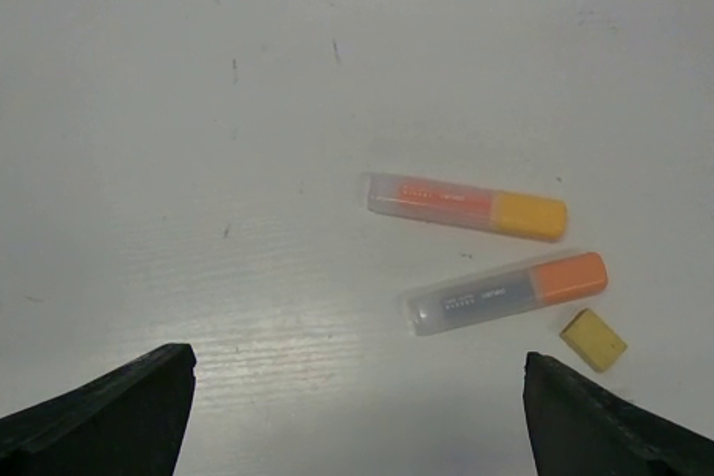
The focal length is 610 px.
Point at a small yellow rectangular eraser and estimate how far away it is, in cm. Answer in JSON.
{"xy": [588, 335], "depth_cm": 35.3}
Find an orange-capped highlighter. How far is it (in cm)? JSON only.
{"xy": [506, 212], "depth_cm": 35.7}
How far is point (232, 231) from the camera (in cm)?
36.1
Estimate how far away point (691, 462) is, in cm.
7.9
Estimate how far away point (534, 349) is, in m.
0.361
